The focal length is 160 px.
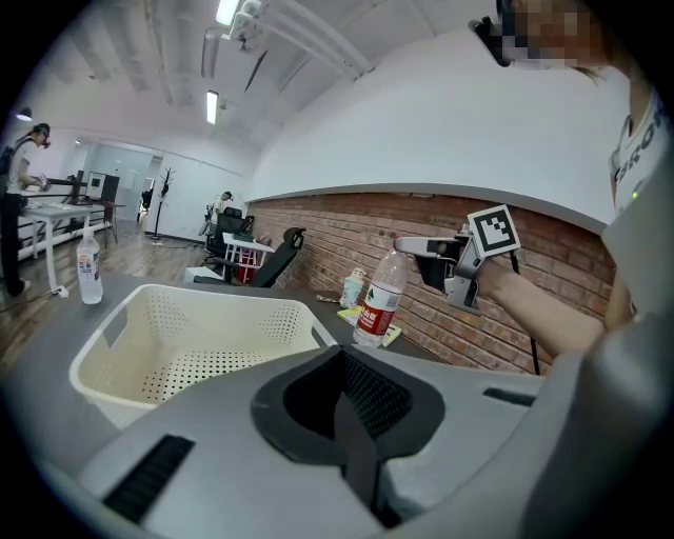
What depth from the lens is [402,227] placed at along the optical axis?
783 millimetres

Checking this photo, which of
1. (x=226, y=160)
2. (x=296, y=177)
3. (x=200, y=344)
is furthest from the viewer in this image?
(x=226, y=160)

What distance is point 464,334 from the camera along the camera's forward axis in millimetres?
514

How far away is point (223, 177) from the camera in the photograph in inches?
133.21

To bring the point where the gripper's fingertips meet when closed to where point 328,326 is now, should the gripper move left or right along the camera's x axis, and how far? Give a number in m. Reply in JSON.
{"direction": "left", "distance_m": 0.048}

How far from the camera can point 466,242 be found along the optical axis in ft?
0.651

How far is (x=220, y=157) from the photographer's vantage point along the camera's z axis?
3.132 meters

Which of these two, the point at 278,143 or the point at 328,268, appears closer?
the point at 328,268

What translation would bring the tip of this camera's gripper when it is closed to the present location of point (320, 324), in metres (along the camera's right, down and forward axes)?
(-0.045, 0.068, 0.215)

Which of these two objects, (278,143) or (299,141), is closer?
(299,141)

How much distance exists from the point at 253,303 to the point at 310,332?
0.144 meters

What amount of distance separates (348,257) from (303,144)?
151.6 centimetres

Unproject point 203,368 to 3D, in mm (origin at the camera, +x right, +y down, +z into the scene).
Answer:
(-276, 209, 235)

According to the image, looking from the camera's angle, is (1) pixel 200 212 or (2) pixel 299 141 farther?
(1) pixel 200 212

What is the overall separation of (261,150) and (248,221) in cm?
255.5

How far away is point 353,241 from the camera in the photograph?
101.6 centimetres

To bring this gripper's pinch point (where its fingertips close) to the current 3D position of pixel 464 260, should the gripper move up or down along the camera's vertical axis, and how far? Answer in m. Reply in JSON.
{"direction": "up", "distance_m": 0.063}

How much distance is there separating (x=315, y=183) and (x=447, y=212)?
98.7 cm

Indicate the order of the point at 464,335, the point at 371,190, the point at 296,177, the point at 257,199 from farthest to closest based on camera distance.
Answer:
the point at 257,199, the point at 296,177, the point at 371,190, the point at 464,335

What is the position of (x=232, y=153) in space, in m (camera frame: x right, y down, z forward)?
(-2.863, -3.095, 3.270)

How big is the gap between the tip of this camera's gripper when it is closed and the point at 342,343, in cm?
45.7

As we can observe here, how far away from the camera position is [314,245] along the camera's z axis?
131.9 centimetres

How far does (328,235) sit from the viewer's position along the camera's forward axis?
121.0cm

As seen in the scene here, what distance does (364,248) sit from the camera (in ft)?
3.098

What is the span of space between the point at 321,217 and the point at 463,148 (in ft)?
3.516

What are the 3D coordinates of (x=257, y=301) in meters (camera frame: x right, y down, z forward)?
(-0.183, 0.077, 0.334)

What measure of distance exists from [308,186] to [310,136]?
31.55 inches
